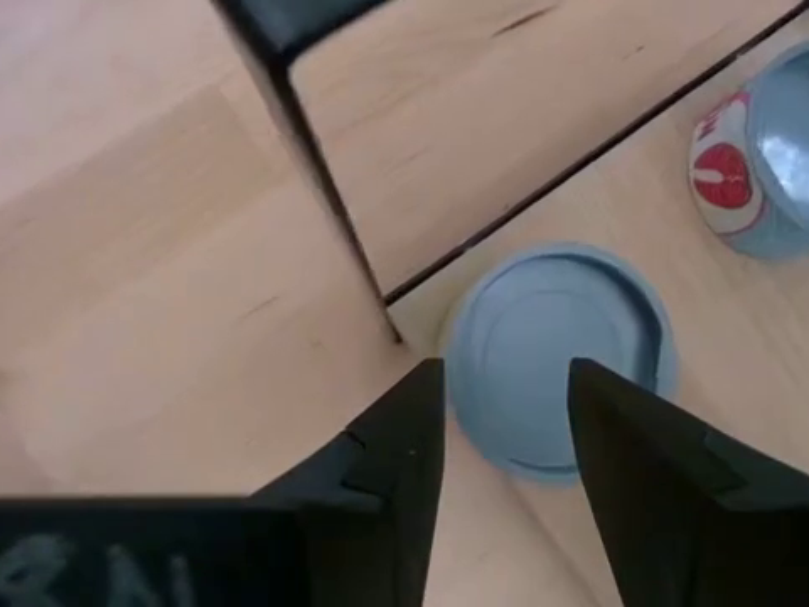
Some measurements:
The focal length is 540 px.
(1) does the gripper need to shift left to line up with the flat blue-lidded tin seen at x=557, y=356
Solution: no
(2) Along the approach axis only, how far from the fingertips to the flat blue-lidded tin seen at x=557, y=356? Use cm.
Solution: Roughly 2.9 cm ahead of the tips.
